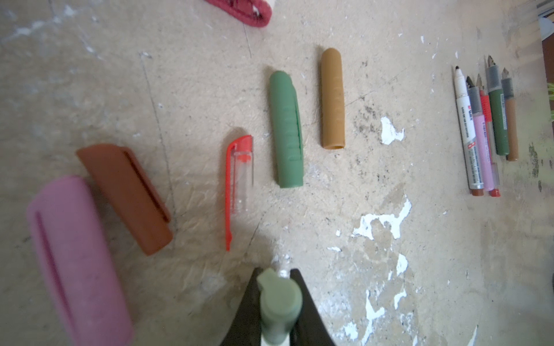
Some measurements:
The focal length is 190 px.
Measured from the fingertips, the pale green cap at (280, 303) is 3.1 cm away.
